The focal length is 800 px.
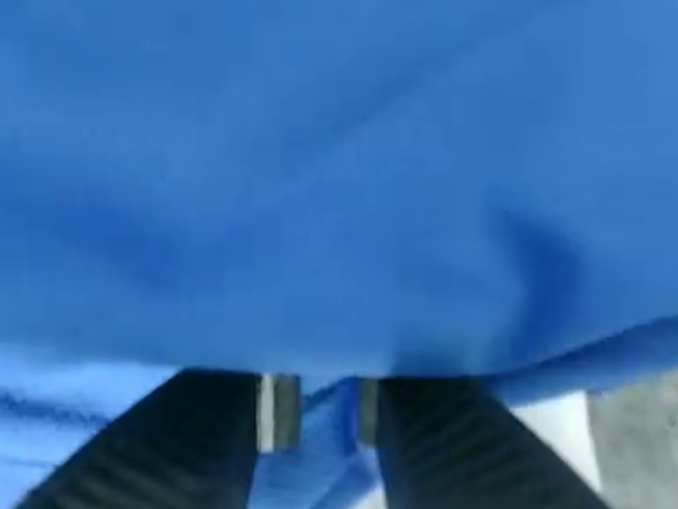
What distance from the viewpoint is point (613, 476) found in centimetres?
14.4

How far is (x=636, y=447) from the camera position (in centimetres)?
14.1

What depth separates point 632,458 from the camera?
14.2cm

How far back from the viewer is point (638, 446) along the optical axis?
0.462 ft
